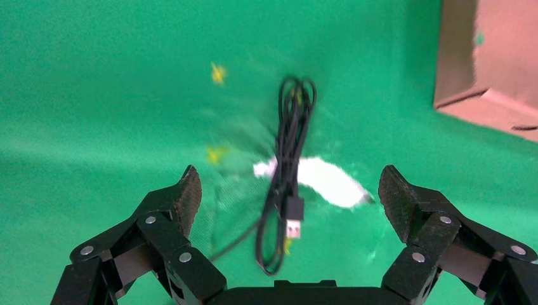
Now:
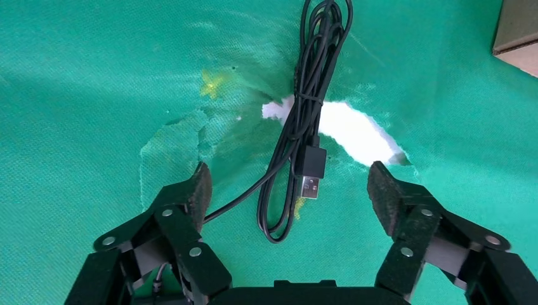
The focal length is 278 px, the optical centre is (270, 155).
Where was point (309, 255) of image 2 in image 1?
hidden
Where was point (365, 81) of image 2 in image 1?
[333, 140]
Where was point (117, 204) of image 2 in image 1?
hidden
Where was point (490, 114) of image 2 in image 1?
[440, 156]
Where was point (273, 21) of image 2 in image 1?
[257, 103]
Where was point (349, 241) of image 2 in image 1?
[332, 270]
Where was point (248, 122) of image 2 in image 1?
[243, 180]
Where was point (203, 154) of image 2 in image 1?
[209, 208]
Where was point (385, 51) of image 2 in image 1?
[346, 116]
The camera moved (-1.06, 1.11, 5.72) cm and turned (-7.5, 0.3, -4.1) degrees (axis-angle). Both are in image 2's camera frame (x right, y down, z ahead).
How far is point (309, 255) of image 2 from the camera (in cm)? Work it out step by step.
In image 1: hidden, so can't triangulate
Depth ≈ 20.4 cm
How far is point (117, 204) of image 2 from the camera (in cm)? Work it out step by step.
In image 1: hidden, so can't triangulate
Depth ≈ 17.1 cm
